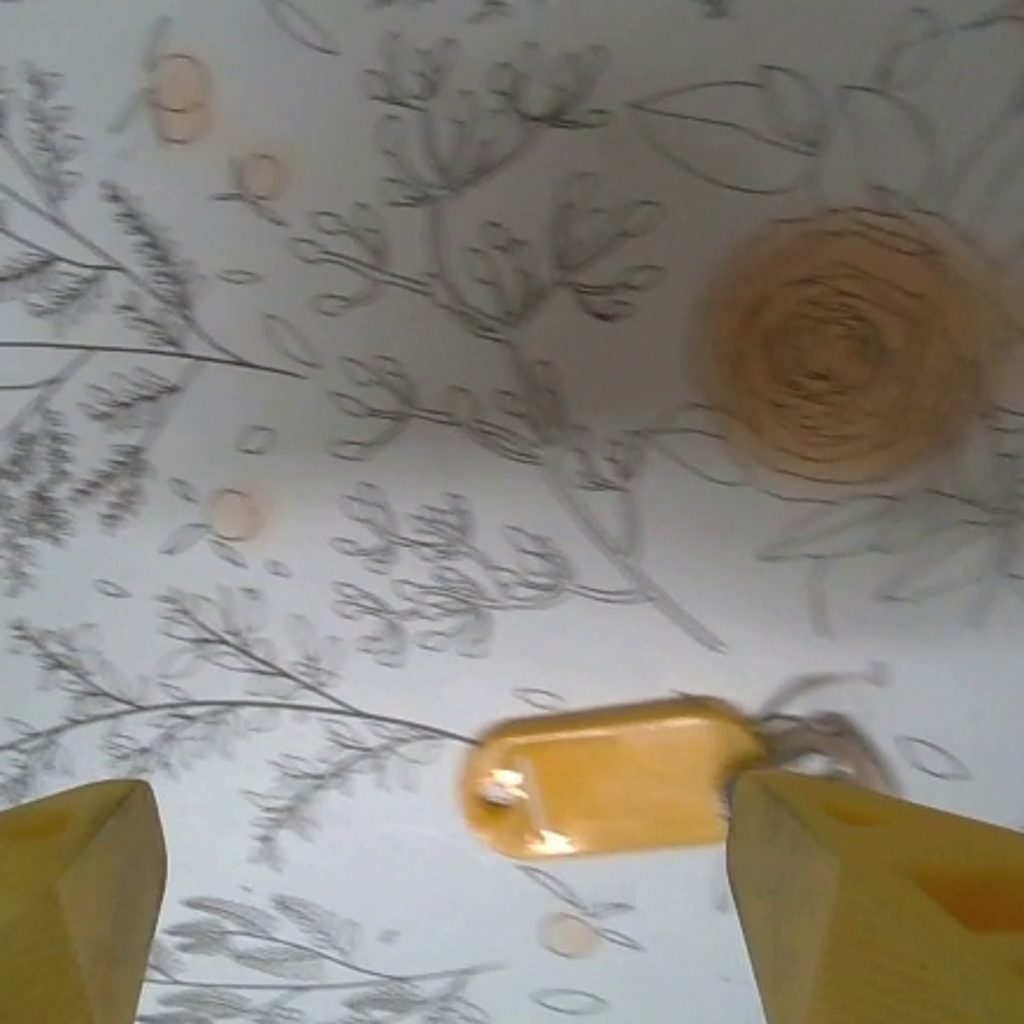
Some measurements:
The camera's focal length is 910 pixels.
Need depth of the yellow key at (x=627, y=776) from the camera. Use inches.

5.6 inches

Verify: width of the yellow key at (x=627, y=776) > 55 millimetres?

no

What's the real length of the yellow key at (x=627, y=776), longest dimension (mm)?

47 millimetres

